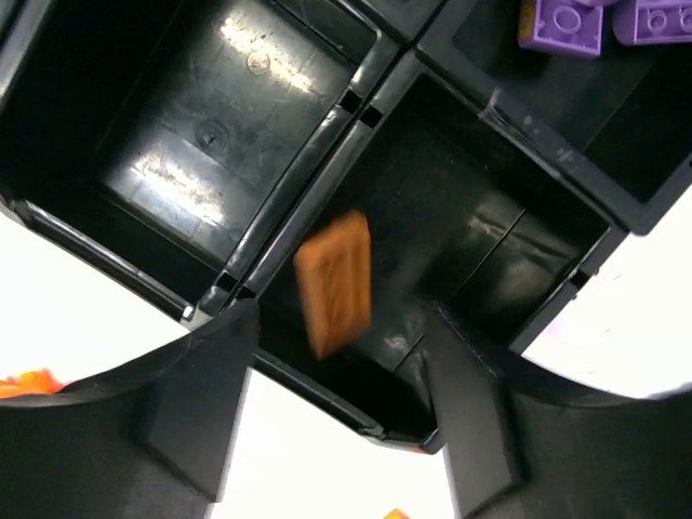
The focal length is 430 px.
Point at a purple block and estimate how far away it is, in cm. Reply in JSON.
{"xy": [554, 26], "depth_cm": 19.1}
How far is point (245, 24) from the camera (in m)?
0.22
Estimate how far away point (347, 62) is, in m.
0.23
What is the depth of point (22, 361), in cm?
26.9
